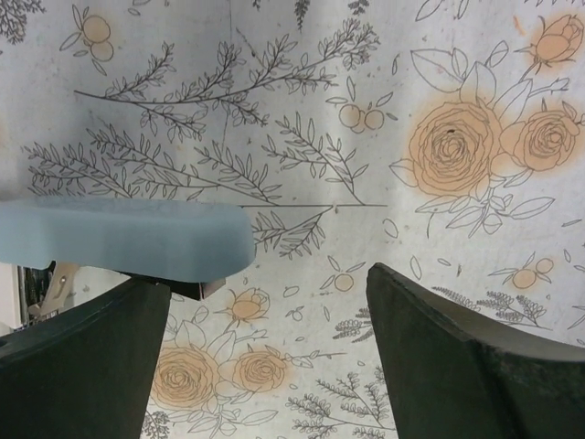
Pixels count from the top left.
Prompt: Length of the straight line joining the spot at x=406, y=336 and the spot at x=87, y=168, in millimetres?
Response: About 141 millimetres, straight-line.

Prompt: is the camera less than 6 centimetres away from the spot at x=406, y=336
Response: no

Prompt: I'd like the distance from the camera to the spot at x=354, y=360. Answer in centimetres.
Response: It's 20.6 centimetres away.

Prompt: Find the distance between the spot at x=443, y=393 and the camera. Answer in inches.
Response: Roughly 3.4 inches.

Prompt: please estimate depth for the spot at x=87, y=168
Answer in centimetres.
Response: Somewhere near 16.3 centimetres.

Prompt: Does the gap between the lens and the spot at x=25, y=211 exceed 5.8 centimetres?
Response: yes

